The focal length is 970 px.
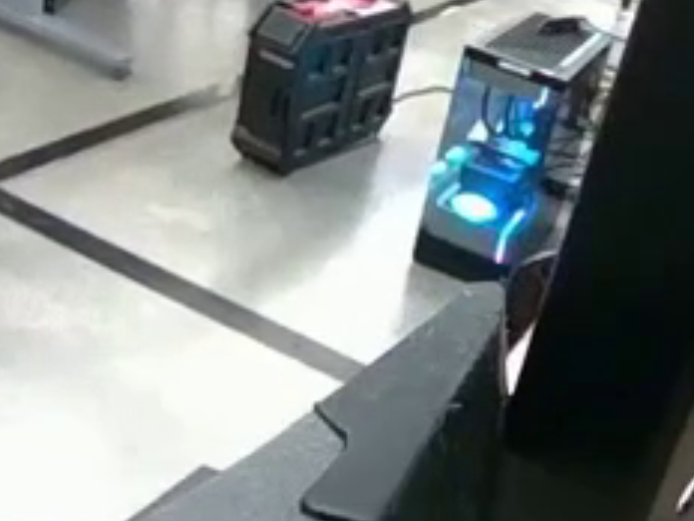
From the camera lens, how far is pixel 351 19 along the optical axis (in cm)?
226.7

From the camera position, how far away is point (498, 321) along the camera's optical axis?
9.4 centimetres

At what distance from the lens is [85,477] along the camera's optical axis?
60.36 inches

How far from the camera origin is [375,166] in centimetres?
246.2

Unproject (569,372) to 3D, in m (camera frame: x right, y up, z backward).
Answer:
(0.022, -0.011, -0.096)

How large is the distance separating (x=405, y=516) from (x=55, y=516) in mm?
1494

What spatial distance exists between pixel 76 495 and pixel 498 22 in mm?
2422

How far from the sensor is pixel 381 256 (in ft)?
6.989

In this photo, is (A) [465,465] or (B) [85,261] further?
(B) [85,261]

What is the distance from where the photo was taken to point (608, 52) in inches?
83.39

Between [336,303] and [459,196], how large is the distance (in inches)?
13.97

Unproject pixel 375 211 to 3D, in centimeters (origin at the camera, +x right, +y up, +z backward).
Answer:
(7.2, 11.5, -228.1)

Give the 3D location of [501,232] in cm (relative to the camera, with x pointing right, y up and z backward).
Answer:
(32.8, 5.9, -205.4)

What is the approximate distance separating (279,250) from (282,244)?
1.08 inches

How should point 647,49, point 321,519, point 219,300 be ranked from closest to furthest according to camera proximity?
1. point 321,519
2. point 647,49
3. point 219,300

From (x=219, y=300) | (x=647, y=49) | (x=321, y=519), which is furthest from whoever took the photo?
(x=219, y=300)

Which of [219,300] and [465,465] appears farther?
[219,300]

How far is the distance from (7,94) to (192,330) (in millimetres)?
956

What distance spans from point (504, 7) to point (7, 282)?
226.9 cm

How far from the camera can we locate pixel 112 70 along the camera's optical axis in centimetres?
266.5

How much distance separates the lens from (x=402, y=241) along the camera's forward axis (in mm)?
2188

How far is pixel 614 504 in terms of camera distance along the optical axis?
9.7 centimetres
